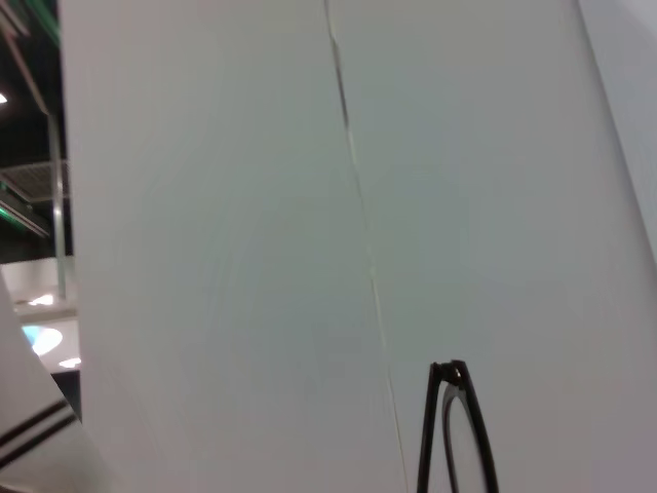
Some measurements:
(1) Say the depth of the spot at <53, 255>.
Solution: 463.8 cm
(2) Which object lies further away from the lens, the spot at <498, 42> or the spot at <64, 453>?
Solution: the spot at <498, 42>
(3) Give the 3D distance separating the spot at <53, 255> and the spot at <64, 453>.
Solution: 463.4 cm
(4) Depth to the spot at <196, 106>, please.
Solution: 95.1 cm
(5) I want to know how far the spot at <43, 268> is from the camera.
Solution: 453.5 cm
(6) Range to the spot at <40, 382>?
Solution: 42.1 cm
